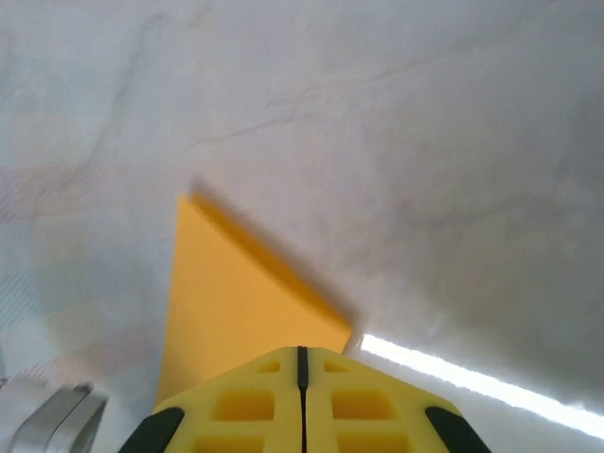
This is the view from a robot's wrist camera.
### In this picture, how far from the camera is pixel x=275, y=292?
Around 5.2 inches.

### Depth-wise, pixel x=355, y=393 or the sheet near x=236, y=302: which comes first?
Pixel x=355, y=393.

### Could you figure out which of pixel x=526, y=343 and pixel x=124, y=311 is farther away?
Pixel x=124, y=311.

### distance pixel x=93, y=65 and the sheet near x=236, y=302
Around 6.3 inches.

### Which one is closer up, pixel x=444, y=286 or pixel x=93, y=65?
Pixel x=444, y=286.

